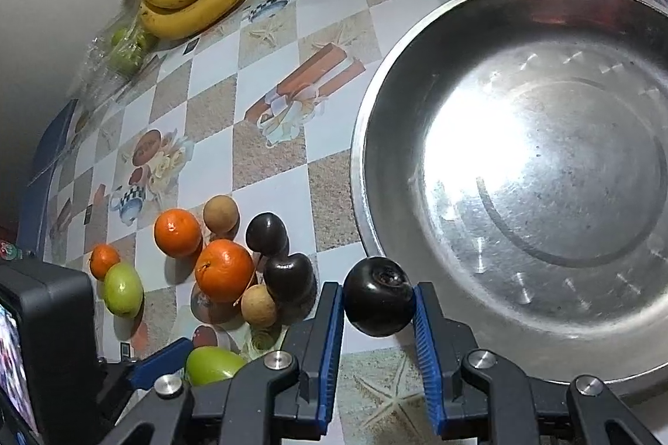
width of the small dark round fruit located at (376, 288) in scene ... 2 cm
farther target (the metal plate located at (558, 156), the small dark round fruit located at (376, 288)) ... the metal plate
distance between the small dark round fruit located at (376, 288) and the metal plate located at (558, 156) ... 13 cm
